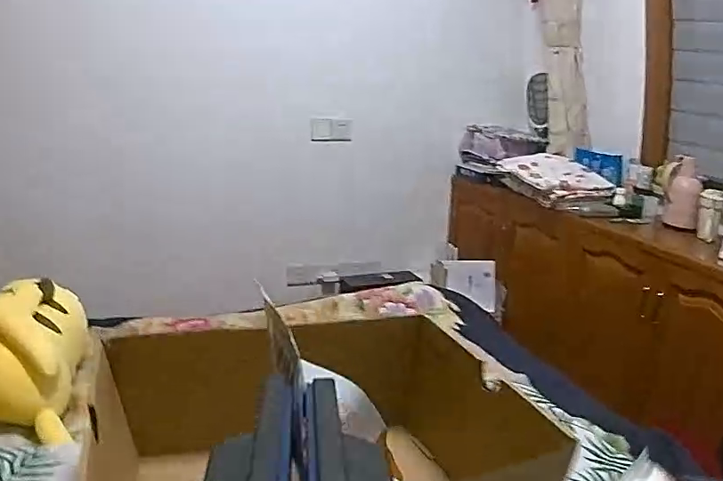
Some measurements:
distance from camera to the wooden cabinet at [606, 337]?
about 1577 mm

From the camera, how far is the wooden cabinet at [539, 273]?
about 1895 mm

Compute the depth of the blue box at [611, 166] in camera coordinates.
about 1853 mm

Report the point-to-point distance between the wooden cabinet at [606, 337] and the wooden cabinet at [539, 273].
about 394 mm

